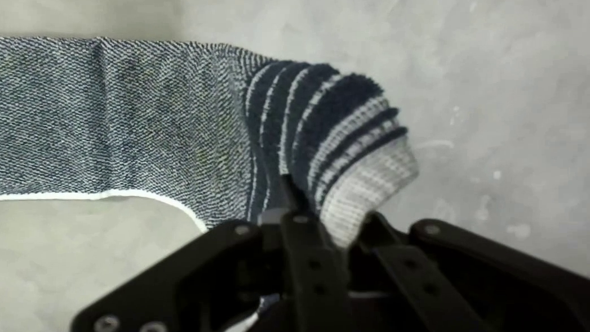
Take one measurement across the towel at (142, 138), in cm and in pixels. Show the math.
Physical span ~ 15.1 cm
Edge pixels: (138, 195), (151, 42)
Apparent span = sqrt((151 - 138)**2 + (195 - 42)**2) = 154 px
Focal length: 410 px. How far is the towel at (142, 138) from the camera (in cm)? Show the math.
Depth = focal length * physical span / apparent span = 410 * 15.1 / 154 = 40.2 cm
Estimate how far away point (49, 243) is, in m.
0.437
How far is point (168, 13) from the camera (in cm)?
37.6
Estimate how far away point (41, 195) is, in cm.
40.6
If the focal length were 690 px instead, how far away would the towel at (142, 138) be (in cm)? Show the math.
Depth = focal length * physical span / apparent span = 690 * 15.1 / 154 = 67.7 cm
